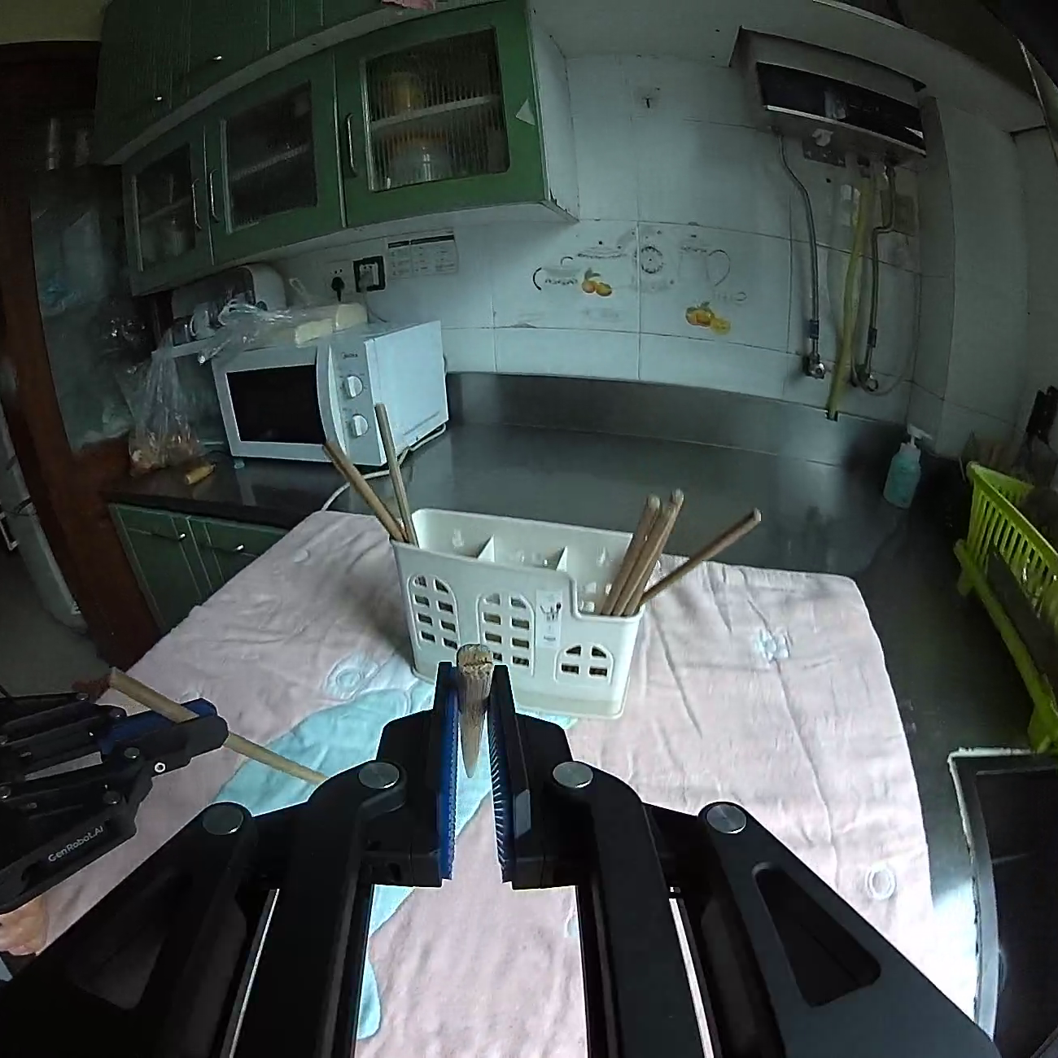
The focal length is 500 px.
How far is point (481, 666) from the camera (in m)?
0.12
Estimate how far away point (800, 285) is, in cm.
74.9
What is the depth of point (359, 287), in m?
1.11
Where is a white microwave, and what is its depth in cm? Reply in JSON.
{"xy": [288, 398], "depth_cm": 93.2}
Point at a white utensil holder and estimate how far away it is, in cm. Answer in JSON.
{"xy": [509, 585], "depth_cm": 35.2}
